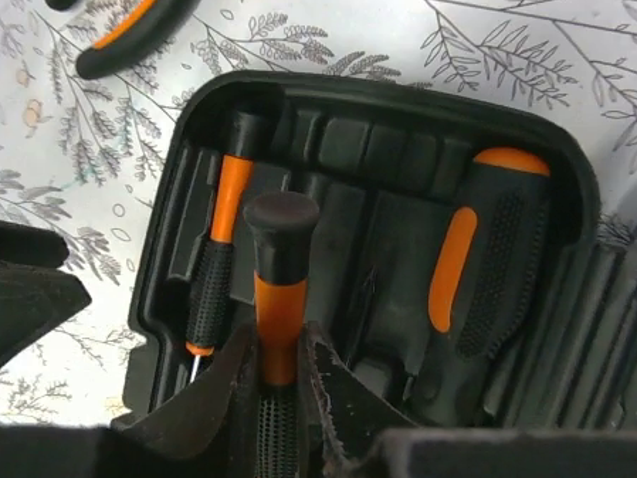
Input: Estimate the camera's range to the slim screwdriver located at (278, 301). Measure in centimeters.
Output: 12.3
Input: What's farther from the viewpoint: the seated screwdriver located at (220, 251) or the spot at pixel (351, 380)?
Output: seated screwdriver located at (220, 251)
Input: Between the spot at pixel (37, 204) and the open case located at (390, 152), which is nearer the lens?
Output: open case located at (390, 152)
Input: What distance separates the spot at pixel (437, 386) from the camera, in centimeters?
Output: 17.8
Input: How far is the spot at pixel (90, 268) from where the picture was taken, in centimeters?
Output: 26.1
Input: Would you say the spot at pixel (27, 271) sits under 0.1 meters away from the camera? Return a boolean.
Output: False
